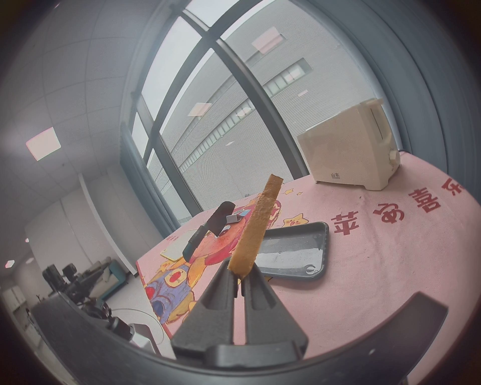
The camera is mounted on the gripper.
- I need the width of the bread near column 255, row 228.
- 1cm
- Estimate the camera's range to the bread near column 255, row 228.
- 7cm
